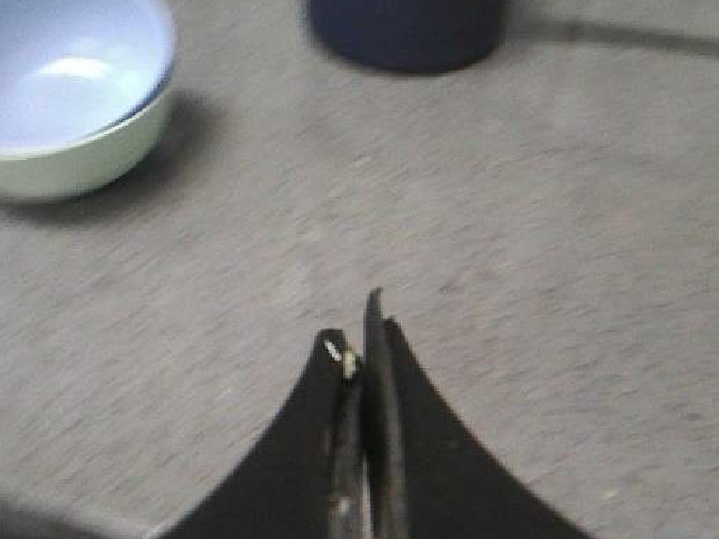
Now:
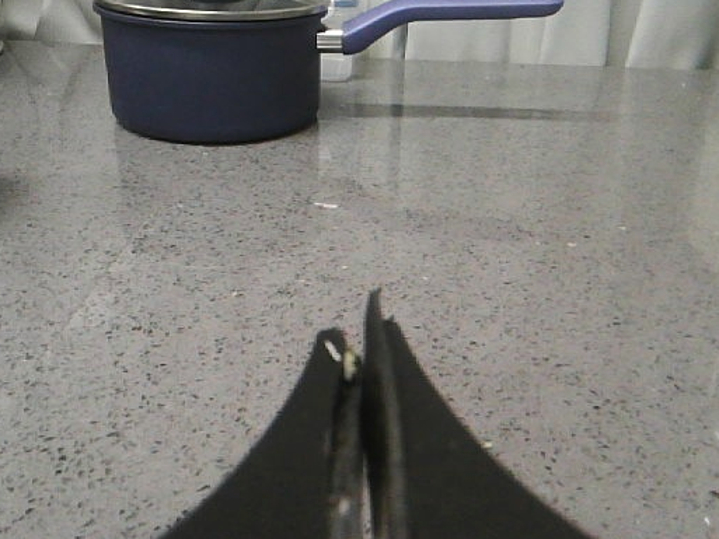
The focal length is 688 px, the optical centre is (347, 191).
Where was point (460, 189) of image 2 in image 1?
[634, 168]
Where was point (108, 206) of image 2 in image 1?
[300, 154]
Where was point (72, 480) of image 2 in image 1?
hidden
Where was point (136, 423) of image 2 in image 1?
hidden
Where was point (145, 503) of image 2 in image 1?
hidden
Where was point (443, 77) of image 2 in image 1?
out of view
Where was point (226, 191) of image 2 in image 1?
[403, 145]
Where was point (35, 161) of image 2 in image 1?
[236, 84]
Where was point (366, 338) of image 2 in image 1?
on the gripper
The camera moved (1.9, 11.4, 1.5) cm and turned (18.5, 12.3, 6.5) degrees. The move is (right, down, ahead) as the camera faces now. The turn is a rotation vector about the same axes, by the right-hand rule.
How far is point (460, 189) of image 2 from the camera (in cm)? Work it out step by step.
Match in image 1: (634, 168)
Lens distortion: small
Without the rotation = (634, 168) rotated by (-18.5, -12.3, -6.5) degrees = (487, 367)
Parallax in y = 367 - 189 = 178 px
Pixels from centre = 367 - 191 = 176 px
Depth = (focal length * move down - pixels from centre * move ahead) / parallax = (688 * 11.4 - 176 * 1.5) / 178 = (7843.2 - 264) / 178 = 7579.2 / 178 = 42.6 cm
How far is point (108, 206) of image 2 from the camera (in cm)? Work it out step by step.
Match in image 1: (300, 154)
Lens distortion: small
Without the rotation = (300, 154) rotated by (-18.5, -12.3, -6.5) degrees = (150, 399)
Parallax in y = 399 - 206 = 193 px
Pixels from centre = 399 - 191 = 208 px
Depth = (focal length * move down - pixels from centre * move ahead) / parallax = (688 * 11.4 - 208 * 1.5) / 193 = (7843.2 - 312) / 193 = 7531.2 / 193 = 39.0 cm
